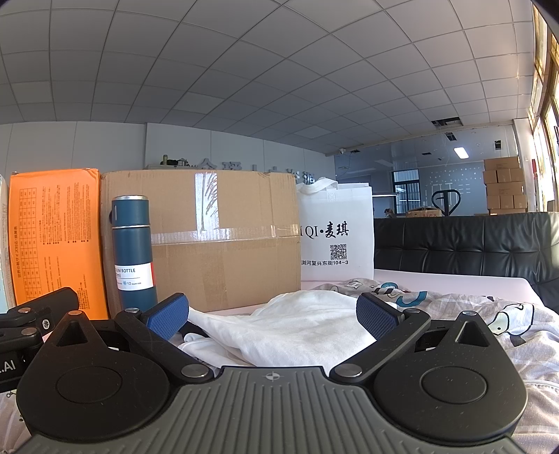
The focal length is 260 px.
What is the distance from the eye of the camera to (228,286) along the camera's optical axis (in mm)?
510

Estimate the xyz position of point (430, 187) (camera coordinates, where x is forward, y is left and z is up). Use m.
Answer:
(5.286, -3.767, 1.062)

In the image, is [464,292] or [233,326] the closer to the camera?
[233,326]

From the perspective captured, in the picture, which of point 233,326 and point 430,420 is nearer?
point 430,420

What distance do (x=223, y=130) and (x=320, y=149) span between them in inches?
93.55

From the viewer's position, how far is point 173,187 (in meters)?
0.46

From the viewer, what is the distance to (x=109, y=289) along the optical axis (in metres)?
0.39

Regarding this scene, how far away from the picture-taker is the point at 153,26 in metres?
1.52

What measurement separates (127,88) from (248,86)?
1.52m

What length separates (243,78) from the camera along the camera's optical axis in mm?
2693

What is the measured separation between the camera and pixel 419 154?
5202mm

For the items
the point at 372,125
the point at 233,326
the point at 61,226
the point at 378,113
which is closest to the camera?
the point at 233,326

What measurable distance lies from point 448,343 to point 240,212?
1.570ft

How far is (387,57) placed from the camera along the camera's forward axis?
83.74 inches

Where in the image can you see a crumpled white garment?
[290,331]

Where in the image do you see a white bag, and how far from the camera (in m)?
(336,236), 0.663 m

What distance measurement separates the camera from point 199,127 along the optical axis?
405.0 centimetres

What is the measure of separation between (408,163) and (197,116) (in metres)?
4.77

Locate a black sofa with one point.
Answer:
(471, 244)

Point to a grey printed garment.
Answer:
(489, 317)

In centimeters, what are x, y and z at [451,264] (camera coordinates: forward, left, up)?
(123.2, -103.5, -18.1)
